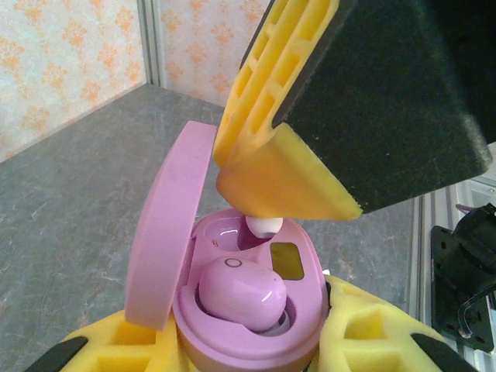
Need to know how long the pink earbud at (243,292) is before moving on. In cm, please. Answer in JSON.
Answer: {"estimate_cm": 2.1}
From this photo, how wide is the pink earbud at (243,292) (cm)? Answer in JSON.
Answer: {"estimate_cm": 1.4}
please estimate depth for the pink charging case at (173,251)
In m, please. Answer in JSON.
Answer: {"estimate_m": 0.050}
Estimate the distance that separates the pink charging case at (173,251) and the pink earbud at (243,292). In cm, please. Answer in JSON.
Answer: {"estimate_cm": 2.5}
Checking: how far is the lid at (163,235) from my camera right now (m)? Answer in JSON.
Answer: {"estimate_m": 0.051}
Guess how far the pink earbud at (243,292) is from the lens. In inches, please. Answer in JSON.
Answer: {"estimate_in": 2.7}
